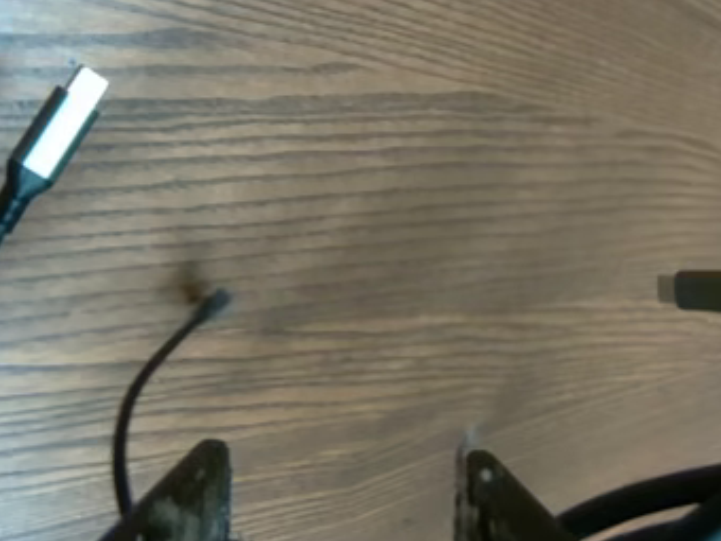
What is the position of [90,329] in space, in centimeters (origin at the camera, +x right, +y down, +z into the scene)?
(-10.1, 2.2, 25.7)

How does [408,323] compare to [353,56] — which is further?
[408,323]

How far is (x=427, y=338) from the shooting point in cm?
37.7

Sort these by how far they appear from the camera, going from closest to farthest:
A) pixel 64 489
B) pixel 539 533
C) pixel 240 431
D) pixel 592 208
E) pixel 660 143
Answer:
pixel 539 533
pixel 64 489
pixel 240 431
pixel 592 208
pixel 660 143

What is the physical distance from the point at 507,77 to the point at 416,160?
75 millimetres

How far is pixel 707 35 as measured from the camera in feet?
1.580

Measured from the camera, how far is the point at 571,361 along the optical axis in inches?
18.77

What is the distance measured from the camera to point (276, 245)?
0.299 meters

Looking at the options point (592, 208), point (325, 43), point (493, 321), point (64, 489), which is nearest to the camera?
point (64, 489)

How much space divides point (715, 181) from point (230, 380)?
43.4cm

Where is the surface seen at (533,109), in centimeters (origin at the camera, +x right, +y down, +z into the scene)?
(9.7, -9.0, 38.3)

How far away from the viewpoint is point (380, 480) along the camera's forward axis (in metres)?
0.383

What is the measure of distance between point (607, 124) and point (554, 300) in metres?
0.117

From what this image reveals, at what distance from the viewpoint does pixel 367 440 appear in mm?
368

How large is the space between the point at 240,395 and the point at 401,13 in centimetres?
18.6

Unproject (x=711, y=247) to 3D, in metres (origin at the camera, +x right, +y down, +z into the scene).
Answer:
(0.290, -0.019, 0.569)

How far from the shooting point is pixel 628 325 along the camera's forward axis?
0.514 metres

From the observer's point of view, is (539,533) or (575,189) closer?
(539,533)

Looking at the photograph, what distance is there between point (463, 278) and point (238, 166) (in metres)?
0.157

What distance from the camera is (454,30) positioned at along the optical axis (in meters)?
0.331

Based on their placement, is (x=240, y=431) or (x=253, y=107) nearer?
(x=253, y=107)

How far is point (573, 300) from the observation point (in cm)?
45.9

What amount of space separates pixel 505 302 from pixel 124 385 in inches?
9.03
